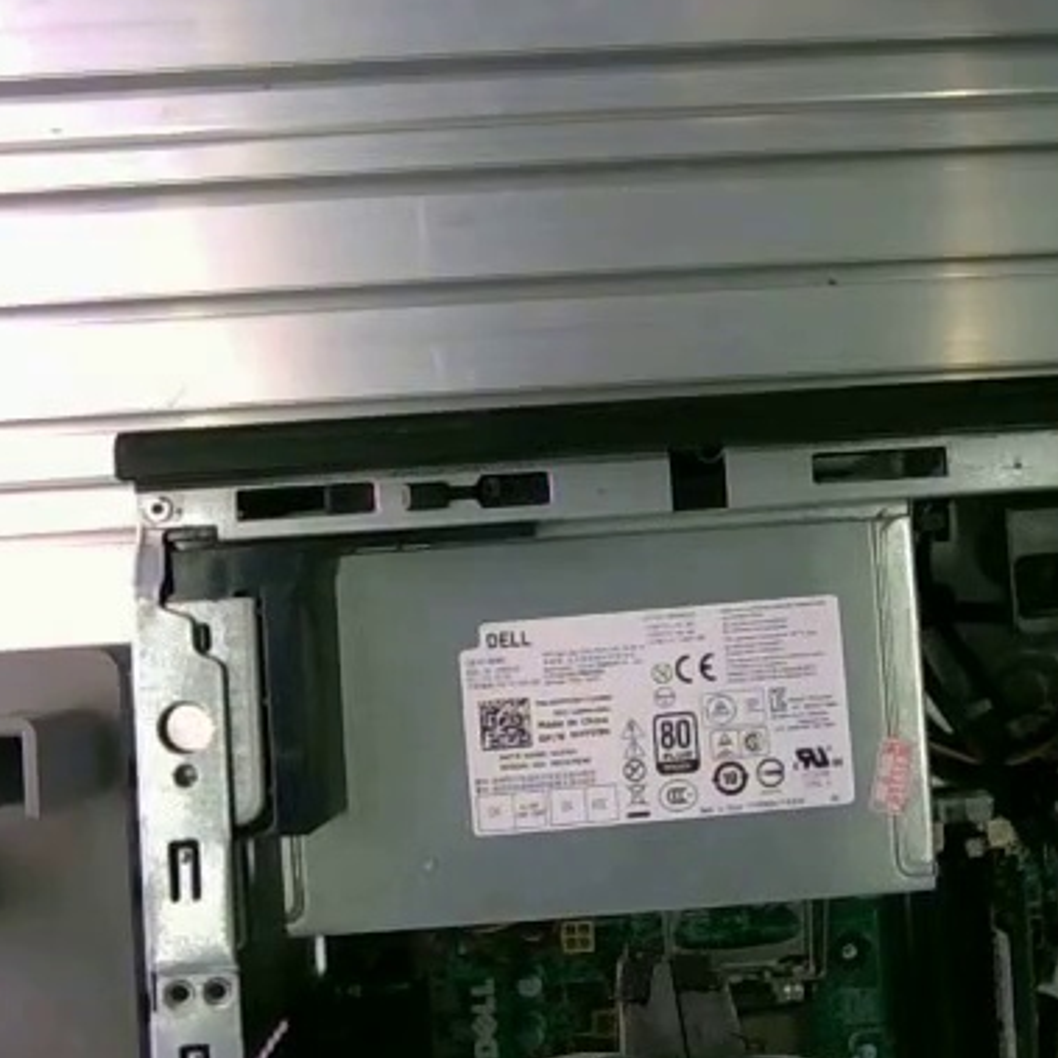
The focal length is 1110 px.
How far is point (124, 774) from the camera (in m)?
0.37
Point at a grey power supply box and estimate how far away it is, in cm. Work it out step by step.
Position in the image: (668, 718)
Edge pixels: (343, 741), (919, 697)
Apparent size = sqrt((919 - 343)^2 + (741 - 697)^2) = 578 px
Actual size: about 11.7 cm
Distance = focal length * actual size / apparent size = 1110 * 11.7 / 578 = 22.5 cm
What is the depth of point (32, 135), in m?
0.38
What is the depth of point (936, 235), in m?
0.39
